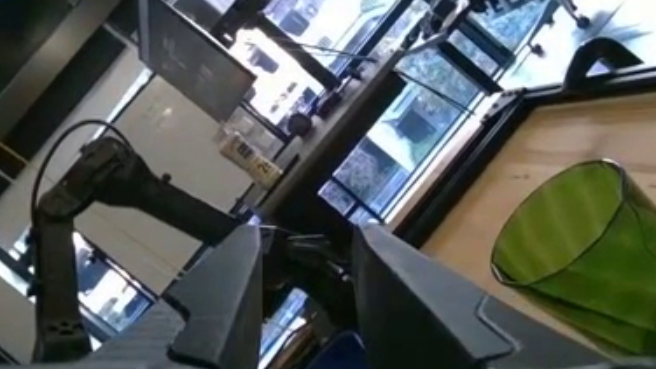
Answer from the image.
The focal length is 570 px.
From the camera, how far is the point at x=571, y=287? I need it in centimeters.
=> 30.4
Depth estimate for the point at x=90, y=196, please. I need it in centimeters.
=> 63.1
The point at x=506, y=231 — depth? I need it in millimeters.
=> 369
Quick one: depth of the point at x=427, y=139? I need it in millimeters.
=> 3493
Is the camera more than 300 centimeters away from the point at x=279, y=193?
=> no
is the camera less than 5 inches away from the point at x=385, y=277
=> yes
